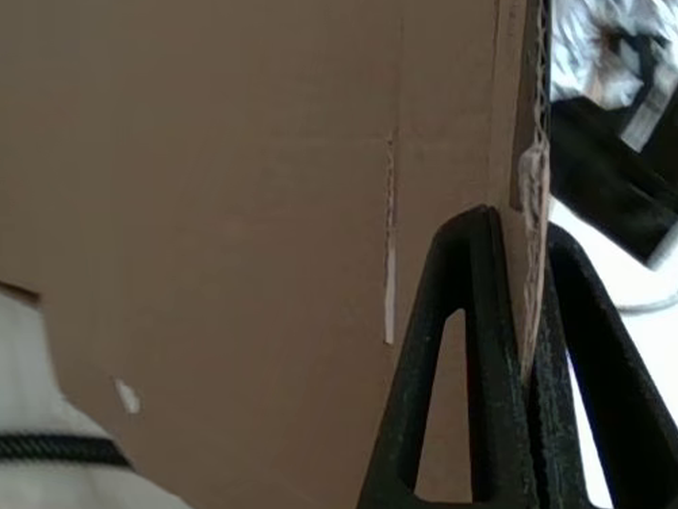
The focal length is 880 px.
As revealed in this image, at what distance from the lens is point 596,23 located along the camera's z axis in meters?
0.80

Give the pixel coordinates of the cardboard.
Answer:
[523, 320]

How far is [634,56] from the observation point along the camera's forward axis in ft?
2.71

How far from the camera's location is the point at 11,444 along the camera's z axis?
2.033 ft

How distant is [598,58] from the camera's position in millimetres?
822
